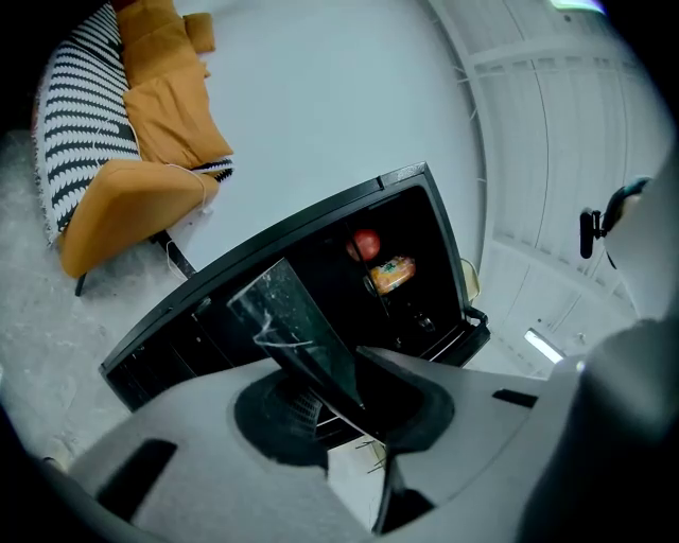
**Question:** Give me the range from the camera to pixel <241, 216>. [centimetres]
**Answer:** 75cm

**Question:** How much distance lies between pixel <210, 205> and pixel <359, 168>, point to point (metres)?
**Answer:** 0.85m

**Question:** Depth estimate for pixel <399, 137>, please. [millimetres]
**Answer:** 819mm

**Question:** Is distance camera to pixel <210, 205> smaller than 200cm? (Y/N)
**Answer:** Y

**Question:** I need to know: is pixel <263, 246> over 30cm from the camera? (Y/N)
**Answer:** N

